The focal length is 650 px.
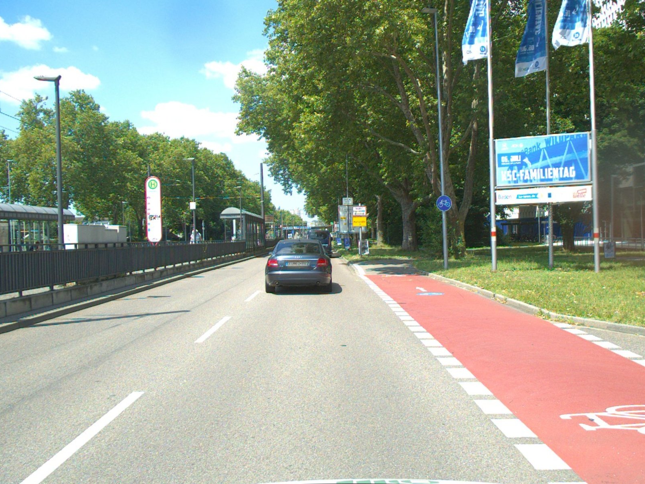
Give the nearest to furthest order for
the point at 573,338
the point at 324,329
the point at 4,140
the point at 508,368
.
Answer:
the point at 508,368, the point at 573,338, the point at 324,329, the point at 4,140

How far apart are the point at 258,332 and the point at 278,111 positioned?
44.5m

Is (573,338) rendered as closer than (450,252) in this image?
Yes

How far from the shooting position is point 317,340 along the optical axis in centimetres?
960

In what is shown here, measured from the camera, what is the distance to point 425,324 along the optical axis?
11284 millimetres

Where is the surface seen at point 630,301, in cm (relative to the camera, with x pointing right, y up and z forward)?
(588, -107, 1215)

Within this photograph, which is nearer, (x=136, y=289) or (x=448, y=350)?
(x=448, y=350)

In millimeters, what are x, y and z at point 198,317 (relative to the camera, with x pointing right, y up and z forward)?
(-2360, -1368, 12554)

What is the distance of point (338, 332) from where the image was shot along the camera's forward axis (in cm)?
1025

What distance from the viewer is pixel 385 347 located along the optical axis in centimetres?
894

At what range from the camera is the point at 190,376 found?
7.27m

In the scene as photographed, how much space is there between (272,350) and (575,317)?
578cm

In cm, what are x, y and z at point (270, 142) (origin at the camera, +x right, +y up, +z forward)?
(-458, 831, 5743)

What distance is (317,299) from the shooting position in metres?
15.7

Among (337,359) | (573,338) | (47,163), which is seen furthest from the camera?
(47,163)

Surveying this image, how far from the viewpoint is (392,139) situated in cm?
3701

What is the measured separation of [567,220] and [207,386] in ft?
164

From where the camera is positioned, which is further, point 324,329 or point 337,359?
point 324,329

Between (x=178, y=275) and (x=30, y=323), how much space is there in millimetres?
12224

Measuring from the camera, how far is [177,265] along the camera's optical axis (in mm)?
27204

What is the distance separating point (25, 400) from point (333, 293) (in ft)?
38.1

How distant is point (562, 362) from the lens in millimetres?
7799

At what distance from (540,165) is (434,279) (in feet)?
16.6
